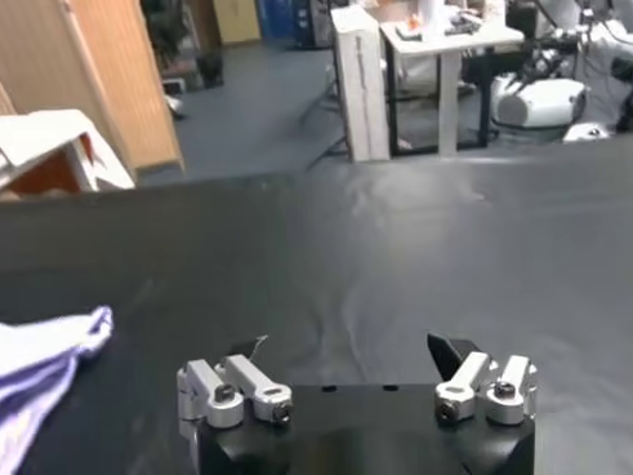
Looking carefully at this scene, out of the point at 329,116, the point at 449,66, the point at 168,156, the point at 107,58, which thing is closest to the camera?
the point at 449,66

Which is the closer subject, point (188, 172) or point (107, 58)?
point (107, 58)

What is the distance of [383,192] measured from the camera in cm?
53.3

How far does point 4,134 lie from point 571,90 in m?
2.71

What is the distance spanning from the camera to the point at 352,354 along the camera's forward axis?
1.078ft

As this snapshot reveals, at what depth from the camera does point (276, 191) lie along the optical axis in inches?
22.77

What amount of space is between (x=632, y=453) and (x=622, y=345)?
0.09m

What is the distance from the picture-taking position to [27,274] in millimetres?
499

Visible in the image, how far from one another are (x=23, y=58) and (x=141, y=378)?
7.534ft

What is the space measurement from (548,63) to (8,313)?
2.05 metres

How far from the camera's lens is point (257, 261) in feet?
1.48

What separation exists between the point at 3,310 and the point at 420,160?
1.729ft

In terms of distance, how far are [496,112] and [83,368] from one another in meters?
2.71

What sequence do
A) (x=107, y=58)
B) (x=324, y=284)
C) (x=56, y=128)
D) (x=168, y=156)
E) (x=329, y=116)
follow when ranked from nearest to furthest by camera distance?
(x=324, y=284) < (x=56, y=128) < (x=107, y=58) < (x=168, y=156) < (x=329, y=116)

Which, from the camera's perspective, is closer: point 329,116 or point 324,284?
point 324,284

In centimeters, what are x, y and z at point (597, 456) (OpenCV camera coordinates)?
(16.4, 12.7, 23.7)

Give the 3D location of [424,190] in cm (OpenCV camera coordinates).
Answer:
(13.5, -5.8, 52.4)

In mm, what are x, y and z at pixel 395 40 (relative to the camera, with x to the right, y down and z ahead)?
(244, -609, 1313)

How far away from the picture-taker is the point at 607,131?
1780 millimetres

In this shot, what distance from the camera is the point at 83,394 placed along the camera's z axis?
1.105ft

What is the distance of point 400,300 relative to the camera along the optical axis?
1.220ft

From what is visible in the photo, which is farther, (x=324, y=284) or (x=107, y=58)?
(x=107, y=58)

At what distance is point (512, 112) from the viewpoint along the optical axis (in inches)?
98.60
